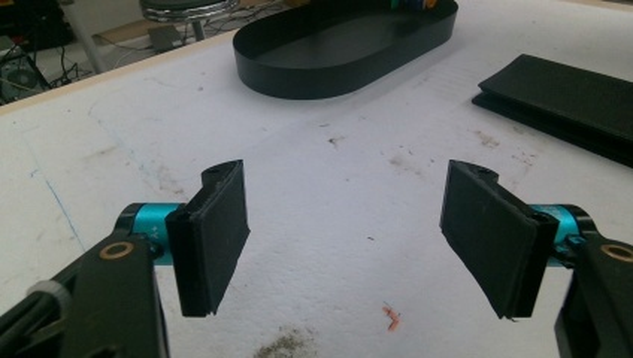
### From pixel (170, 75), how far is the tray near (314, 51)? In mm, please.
about 159 mm

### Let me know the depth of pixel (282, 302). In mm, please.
about 157 mm

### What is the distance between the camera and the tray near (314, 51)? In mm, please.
about 369 mm

